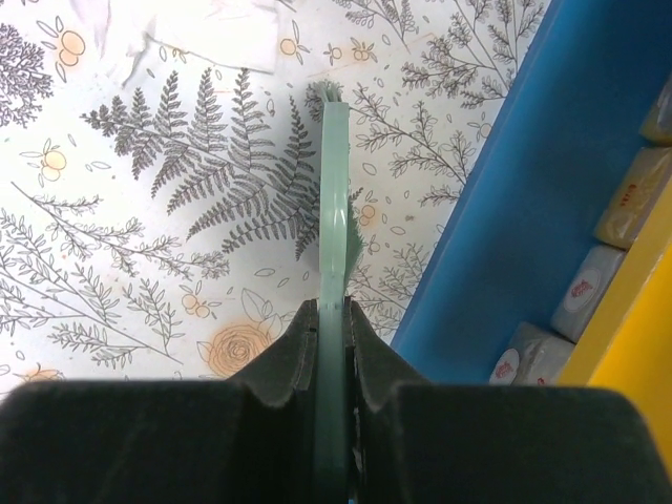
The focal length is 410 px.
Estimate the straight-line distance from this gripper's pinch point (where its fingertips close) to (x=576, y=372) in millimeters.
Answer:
98

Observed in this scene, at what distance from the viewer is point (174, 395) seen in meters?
0.033

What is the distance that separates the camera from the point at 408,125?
0.255 meters

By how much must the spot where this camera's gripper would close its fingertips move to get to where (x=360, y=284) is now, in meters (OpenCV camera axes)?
(0.018, -0.001, 0.128)

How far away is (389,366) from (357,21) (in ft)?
0.702

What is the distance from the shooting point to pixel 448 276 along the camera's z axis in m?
0.284

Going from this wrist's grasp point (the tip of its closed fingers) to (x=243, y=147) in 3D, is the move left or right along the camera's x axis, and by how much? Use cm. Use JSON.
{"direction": "left", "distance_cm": 5.2}

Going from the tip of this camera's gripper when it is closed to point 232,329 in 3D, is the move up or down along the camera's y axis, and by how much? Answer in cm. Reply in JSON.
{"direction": "down", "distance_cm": 2.8}

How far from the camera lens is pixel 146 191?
232mm

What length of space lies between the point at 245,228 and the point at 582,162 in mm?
230

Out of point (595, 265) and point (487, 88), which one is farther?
point (595, 265)

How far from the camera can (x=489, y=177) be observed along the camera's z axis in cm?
27.0

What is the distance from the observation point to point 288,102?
9.29 inches

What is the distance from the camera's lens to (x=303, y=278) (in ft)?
0.879

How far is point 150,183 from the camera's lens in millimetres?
231

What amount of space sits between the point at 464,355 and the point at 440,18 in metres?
0.224

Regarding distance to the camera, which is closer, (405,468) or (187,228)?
(405,468)

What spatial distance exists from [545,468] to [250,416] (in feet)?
0.081

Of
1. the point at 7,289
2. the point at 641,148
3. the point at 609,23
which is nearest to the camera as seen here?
the point at 7,289

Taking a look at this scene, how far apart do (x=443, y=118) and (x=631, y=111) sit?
13.3 centimetres

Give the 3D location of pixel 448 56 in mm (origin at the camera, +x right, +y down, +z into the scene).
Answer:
(68, -122, 249)

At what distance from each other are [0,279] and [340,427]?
228 millimetres

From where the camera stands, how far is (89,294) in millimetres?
241

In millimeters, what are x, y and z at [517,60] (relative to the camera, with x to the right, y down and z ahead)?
(115, -125, 259)

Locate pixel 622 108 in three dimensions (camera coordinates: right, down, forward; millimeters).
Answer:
(192, -99, 273)

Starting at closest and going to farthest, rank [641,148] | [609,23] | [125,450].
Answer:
1. [125,450]
2. [609,23]
3. [641,148]

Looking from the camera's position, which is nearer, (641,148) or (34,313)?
(34,313)
